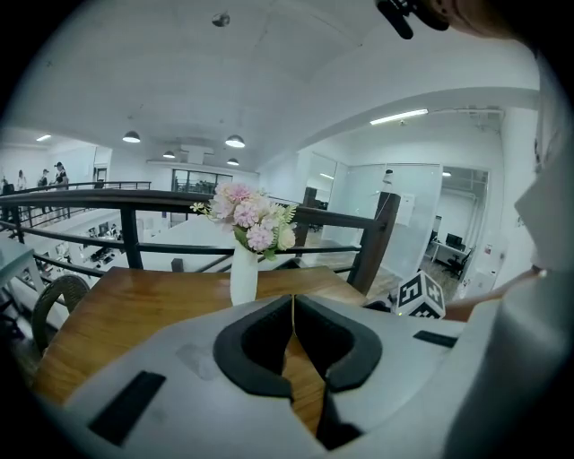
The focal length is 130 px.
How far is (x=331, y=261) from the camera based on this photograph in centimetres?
275.7

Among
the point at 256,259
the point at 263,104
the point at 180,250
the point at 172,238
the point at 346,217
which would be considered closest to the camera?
the point at 256,259

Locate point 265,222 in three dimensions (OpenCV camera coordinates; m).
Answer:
(-0.037, -0.009, 0.201)

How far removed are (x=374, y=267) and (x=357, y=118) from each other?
5.384ft

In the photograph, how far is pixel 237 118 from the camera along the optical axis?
3.11 metres

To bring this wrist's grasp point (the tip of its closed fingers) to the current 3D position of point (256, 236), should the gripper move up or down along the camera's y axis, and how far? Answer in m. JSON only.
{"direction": "up", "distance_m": 0.042}

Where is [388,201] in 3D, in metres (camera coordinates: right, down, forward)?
(0.846, -0.237, 0.997)

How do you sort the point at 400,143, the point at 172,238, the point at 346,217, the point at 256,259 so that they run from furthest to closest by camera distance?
the point at 400,143 → the point at 172,238 → the point at 346,217 → the point at 256,259

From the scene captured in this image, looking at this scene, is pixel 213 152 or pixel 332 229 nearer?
pixel 332 229

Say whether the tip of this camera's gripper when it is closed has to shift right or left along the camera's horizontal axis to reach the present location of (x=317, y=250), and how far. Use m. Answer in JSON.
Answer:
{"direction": "right", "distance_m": 0.161}

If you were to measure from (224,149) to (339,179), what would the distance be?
184.88 inches

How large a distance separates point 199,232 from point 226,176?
5322 mm

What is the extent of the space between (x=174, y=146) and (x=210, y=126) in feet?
7.04

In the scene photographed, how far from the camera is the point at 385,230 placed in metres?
1.03

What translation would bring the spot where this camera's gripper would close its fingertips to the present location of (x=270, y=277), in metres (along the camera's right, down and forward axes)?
(-0.086, 0.144, 0.418)

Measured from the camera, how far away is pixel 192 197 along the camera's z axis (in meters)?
0.42

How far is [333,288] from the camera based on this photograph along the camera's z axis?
521 millimetres

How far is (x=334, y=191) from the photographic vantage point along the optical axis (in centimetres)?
364.4

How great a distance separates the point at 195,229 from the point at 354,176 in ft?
12.76

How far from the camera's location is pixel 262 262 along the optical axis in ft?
7.18

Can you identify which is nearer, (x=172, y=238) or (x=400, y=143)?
(x=172, y=238)

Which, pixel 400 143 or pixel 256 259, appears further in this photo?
pixel 400 143

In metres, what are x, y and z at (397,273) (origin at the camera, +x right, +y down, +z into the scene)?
(2.226, 0.931, 2.284)

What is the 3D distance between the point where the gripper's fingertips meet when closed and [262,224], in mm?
126

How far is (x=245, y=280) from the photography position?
1.015 ft

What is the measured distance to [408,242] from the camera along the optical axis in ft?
7.06

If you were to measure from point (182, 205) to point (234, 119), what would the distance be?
4.31m
